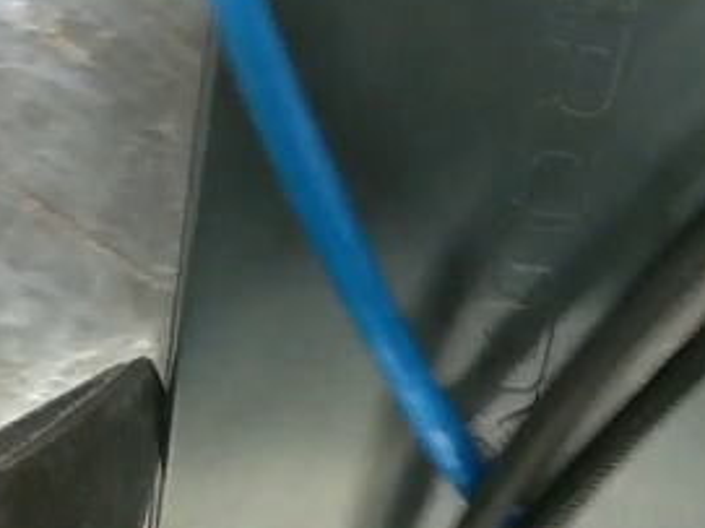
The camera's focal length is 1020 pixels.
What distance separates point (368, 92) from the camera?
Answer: Roughly 0.144 meters from the viewpoint.
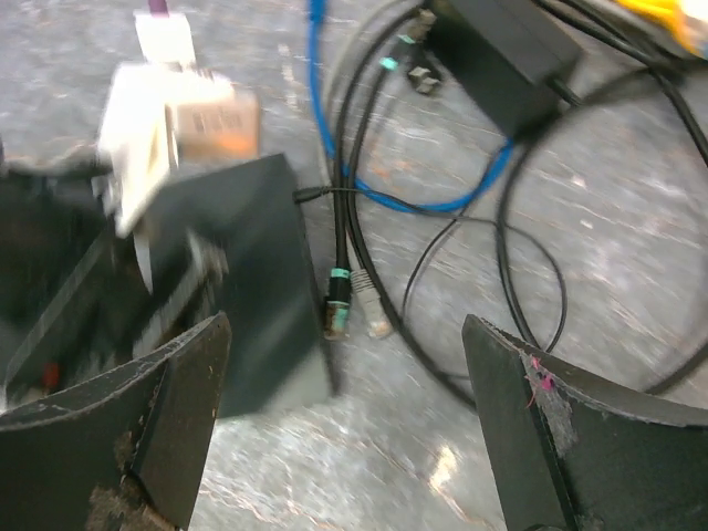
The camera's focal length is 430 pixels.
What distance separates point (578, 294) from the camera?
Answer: Roughly 0.262 meters from the viewpoint.
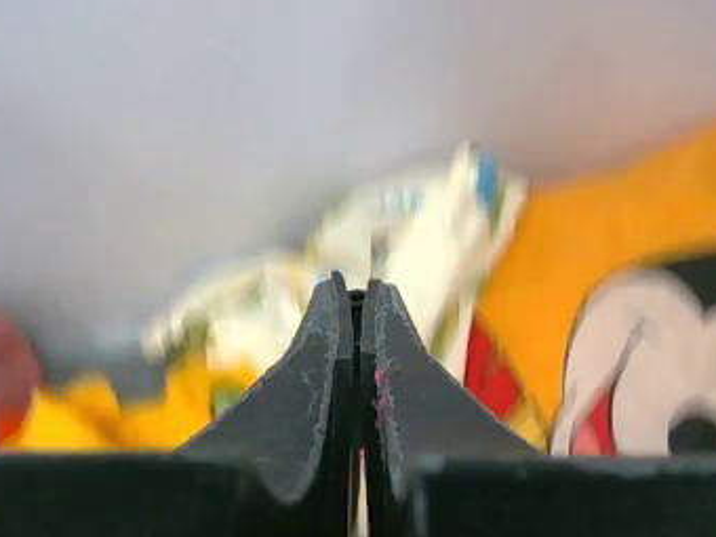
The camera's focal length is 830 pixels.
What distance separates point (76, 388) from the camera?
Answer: Roughly 0.651 meters from the viewpoint.
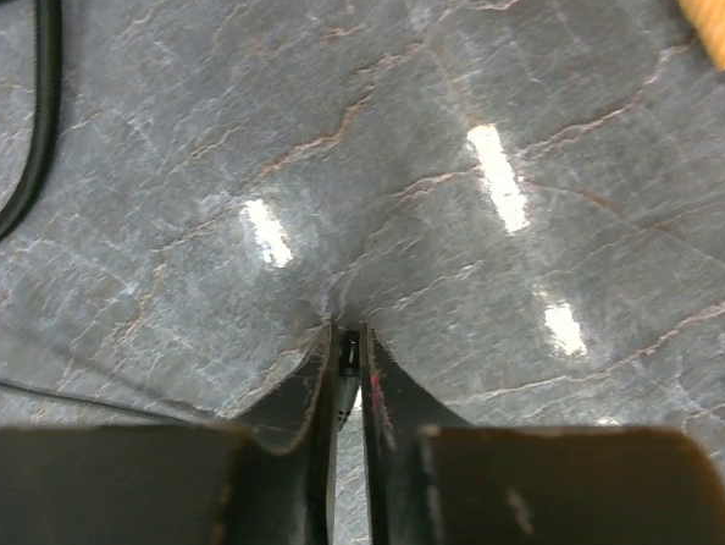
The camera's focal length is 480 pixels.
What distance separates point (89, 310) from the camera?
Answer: Roughly 0.158 meters from the viewpoint.
